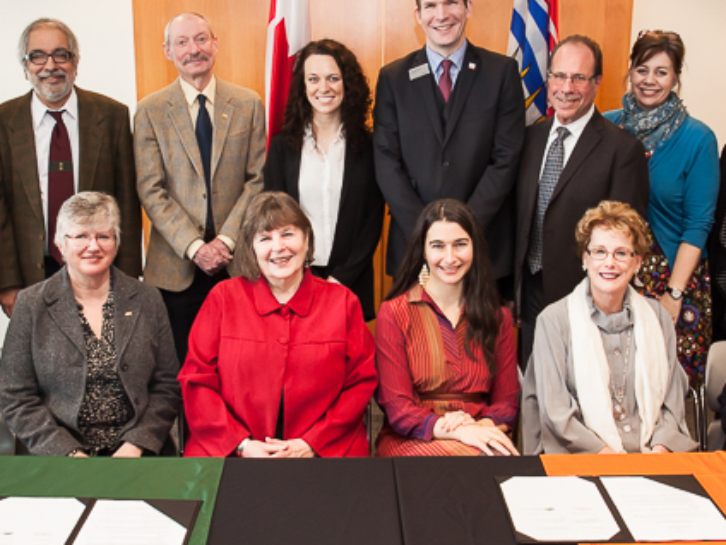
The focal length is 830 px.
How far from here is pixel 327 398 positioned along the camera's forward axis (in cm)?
268

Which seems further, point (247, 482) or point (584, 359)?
point (584, 359)

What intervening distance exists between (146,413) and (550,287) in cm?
163

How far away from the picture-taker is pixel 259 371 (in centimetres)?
263

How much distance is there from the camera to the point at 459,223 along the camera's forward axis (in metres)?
2.73

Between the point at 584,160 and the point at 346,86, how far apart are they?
100 centimetres

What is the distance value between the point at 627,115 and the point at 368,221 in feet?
3.89

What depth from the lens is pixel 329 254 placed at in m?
3.49

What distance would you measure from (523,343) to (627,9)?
101 inches

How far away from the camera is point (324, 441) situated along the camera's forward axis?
8.63ft

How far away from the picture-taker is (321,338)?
2.65 meters

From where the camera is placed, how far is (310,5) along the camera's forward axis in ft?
16.8

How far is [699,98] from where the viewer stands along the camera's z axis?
17.0 ft

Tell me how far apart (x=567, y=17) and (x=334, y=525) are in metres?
4.14

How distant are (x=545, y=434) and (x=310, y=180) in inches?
57.7

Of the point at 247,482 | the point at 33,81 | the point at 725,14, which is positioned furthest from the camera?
the point at 725,14

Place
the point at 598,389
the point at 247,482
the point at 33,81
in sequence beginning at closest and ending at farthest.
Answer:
the point at 247,482, the point at 598,389, the point at 33,81

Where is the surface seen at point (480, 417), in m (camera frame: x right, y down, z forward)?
(0.40, 0.49, 2.79)

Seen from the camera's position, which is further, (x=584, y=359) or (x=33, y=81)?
(x=33, y=81)

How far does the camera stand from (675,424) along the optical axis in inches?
103

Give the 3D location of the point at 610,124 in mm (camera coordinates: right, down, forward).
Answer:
(972, -580, 3289)

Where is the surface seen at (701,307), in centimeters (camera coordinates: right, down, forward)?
(142, 15, 348)

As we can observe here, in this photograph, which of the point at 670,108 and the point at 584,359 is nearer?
the point at 584,359
